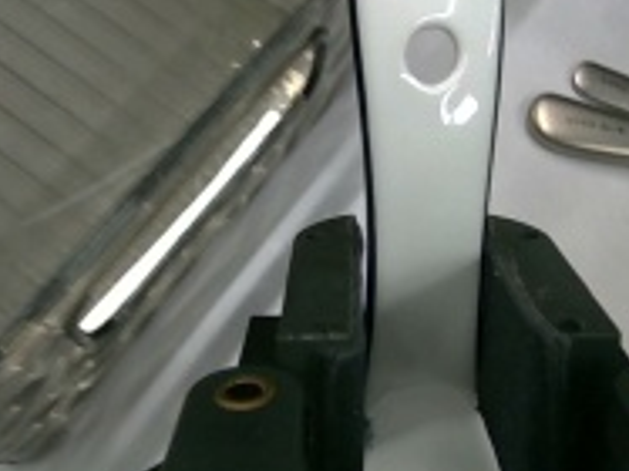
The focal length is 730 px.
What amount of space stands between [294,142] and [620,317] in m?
0.11

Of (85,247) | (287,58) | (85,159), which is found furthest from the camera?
(85,159)

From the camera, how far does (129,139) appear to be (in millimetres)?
212

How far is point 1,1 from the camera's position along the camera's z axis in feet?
0.73

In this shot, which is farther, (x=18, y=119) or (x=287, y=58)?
(x=18, y=119)

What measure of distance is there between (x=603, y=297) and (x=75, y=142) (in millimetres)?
159

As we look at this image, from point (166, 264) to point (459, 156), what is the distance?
100mm

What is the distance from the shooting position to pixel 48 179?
0.21 metres

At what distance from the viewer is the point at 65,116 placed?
0.21m

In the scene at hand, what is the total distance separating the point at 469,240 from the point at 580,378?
0.03m

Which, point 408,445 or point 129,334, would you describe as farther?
point 129,334

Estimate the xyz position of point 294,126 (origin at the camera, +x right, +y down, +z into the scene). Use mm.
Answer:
(-5, -30, 198)

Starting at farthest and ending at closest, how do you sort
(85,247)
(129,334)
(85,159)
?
(85,159) → (129,334) → (85,247)

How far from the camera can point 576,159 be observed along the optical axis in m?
0.22

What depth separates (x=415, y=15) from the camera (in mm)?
87

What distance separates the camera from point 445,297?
8.9 centimetres

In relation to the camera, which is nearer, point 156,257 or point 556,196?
point 156,257

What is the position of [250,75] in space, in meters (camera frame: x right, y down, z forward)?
(-0.012, -0.030, 0.138)

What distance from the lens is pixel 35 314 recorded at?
12.0 centimetres

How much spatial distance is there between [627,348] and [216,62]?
0.15 metres

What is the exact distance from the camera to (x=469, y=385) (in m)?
0.09

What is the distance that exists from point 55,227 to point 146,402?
0.05 metres

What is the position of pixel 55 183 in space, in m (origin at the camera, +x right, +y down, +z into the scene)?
(-0.071, -0.015, 0.206)
